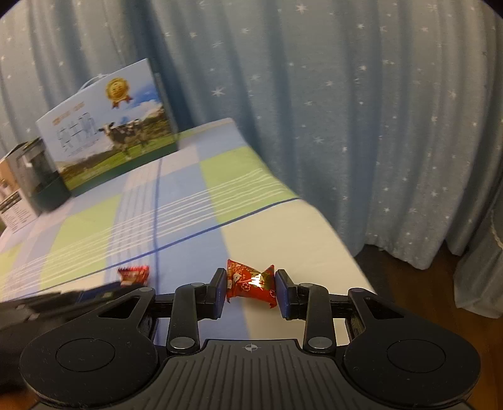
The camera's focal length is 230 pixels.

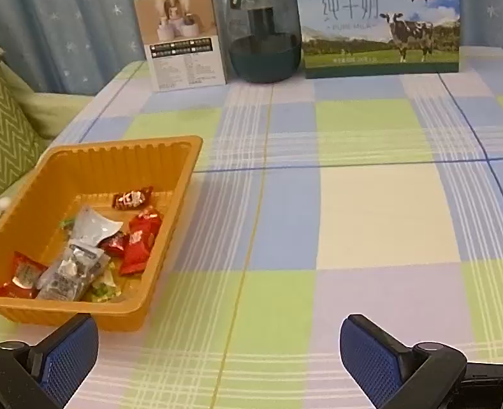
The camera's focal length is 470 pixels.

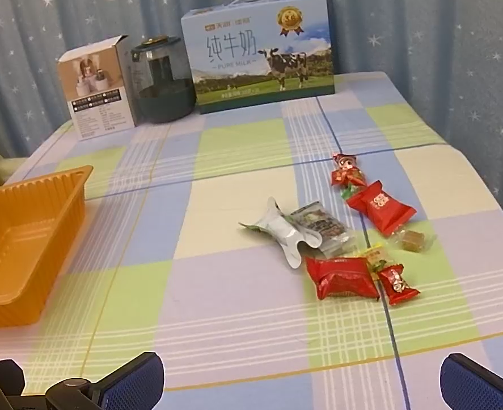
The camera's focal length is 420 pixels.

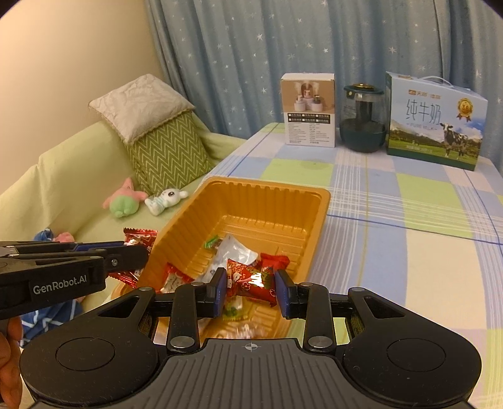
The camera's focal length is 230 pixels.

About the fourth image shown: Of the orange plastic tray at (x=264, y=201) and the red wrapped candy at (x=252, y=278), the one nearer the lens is the red wrapped candy.
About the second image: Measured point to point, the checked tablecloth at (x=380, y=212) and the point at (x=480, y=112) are 282 mm apart.
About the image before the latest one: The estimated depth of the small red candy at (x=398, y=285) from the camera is 364 mm.
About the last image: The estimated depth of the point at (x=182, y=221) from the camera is 352 mm.
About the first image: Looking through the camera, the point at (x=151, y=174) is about 391 mm away.
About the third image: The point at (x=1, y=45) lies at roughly 1258 mm from the camera.
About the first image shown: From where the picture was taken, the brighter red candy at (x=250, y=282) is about 137 mm away.
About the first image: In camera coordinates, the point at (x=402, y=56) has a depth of 459 mm.
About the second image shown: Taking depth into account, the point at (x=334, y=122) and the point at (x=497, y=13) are 507 mm apart.
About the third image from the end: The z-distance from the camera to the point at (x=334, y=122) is 681 mm.
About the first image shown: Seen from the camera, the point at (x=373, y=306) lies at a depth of 76 mm.
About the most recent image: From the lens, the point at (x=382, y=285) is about 272 mm away.
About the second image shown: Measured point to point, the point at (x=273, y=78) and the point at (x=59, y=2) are 895 mm apart.
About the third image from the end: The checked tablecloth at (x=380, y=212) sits 518 mm from the camera.
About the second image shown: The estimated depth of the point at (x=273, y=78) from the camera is 802 mm.
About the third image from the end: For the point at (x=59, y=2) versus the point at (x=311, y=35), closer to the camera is the point at (x=311, y=35).
